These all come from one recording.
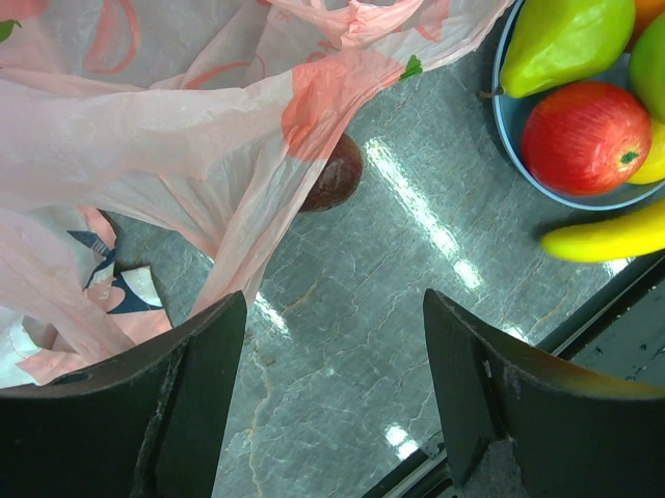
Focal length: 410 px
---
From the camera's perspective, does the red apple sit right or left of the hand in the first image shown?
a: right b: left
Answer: a
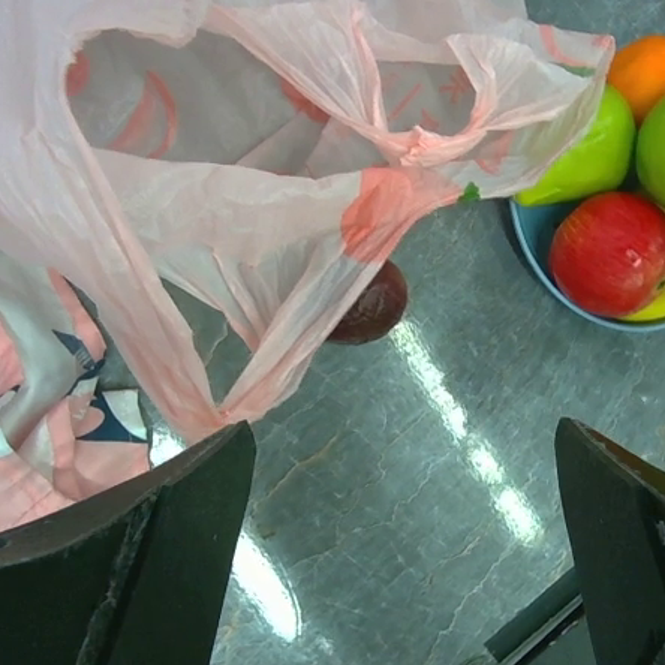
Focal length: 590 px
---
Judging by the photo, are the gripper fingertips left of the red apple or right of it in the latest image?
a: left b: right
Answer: a
